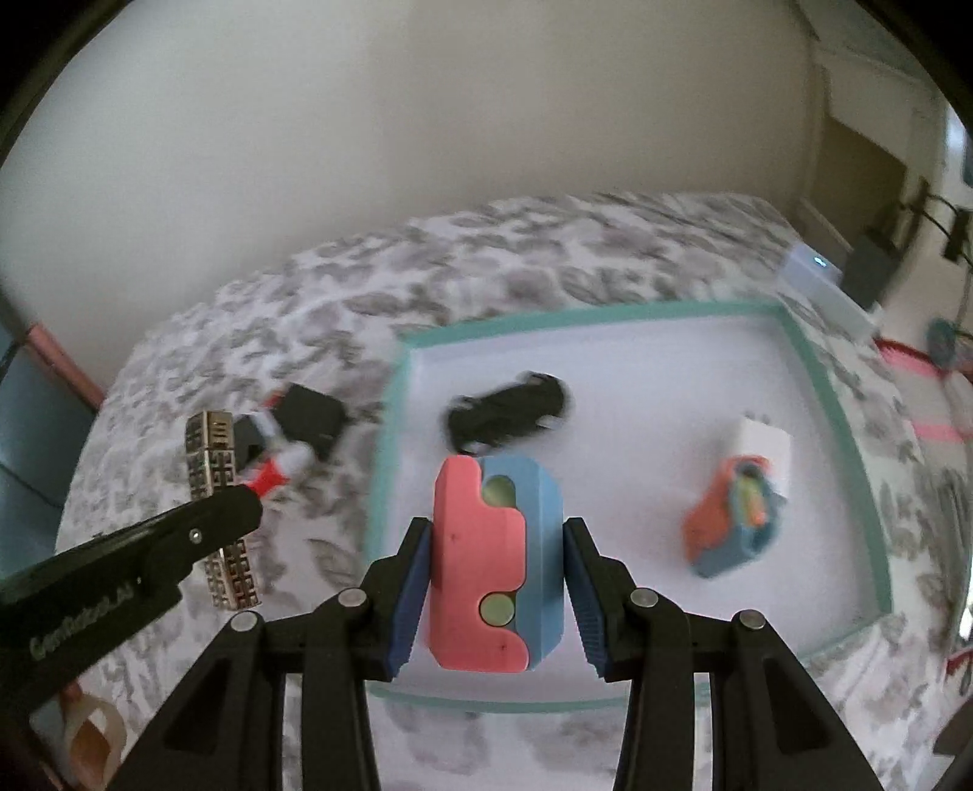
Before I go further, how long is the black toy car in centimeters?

I'd put the black toy car at 7.5 cm.

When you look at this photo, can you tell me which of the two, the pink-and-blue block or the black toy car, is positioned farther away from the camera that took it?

That would be the black toy car.

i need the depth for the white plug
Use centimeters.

The camera is 16.4 cm from the white plug.

